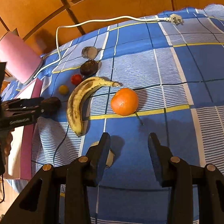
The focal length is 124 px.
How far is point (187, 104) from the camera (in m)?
0.170
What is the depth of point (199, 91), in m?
0.175
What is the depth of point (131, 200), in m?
0.118
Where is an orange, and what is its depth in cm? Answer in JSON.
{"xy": [124, 101], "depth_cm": 16.7}
